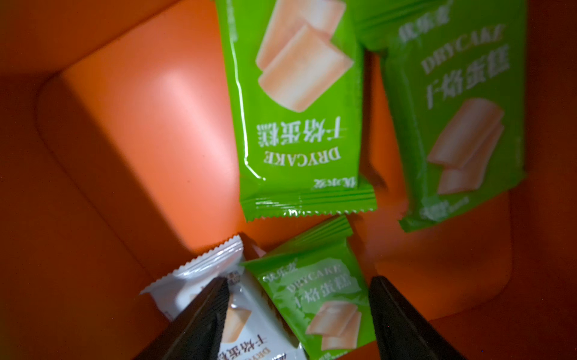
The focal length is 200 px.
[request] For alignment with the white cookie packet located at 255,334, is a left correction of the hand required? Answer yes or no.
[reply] Yes
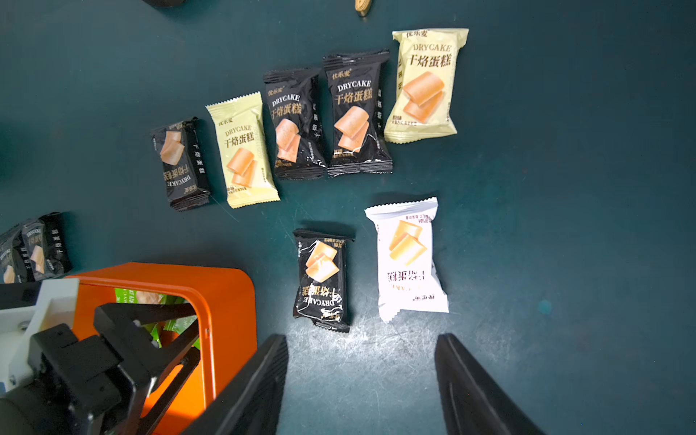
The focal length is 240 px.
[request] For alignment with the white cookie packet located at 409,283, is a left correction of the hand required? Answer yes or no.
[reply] No
